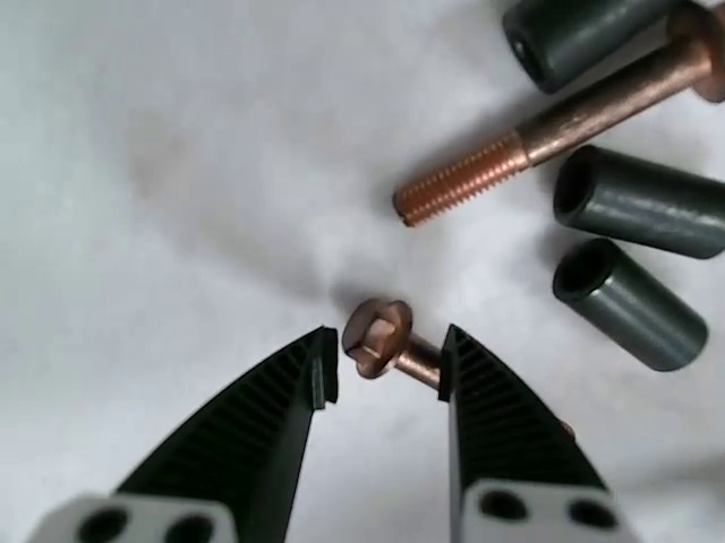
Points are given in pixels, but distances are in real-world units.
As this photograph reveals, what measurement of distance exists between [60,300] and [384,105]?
9.5 centimetres

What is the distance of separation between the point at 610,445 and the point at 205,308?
12.5cm

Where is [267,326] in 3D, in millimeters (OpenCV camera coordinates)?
(-25, 14, 136)

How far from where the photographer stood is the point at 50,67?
0.364 ft

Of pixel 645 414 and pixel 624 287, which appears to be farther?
pixel 645 414

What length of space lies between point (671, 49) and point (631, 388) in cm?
9.2

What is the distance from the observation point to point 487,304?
13.6cm

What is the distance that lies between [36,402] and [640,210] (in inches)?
6.28

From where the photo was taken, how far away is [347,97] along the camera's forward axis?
0.12m

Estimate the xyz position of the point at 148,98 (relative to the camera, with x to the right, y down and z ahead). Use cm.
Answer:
(-4.7, -3.9, 11.3)

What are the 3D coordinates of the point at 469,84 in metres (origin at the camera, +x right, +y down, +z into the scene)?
(0.024, -0.043, 0.115)

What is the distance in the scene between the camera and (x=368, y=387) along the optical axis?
0.14 metres

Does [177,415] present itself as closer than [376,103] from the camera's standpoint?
No

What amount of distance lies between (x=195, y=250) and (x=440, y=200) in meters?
0.06

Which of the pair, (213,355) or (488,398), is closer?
(488,398)

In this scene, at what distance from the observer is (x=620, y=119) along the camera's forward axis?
0.344ft

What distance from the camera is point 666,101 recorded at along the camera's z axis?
0.12 metres

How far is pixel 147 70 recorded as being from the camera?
0.11 meters

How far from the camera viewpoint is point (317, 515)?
0.16m

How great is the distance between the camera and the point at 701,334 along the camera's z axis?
0.12 metres

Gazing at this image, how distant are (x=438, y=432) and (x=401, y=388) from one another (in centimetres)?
1.9
